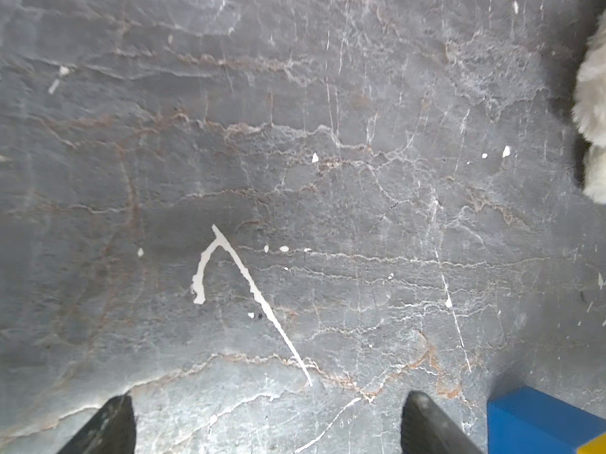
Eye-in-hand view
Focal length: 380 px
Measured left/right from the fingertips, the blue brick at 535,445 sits 11.9 centimetres to the right.
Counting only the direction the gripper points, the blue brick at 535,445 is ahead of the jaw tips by 4.3 centimetres.
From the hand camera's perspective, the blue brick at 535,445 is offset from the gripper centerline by 7.7 centimetres down.
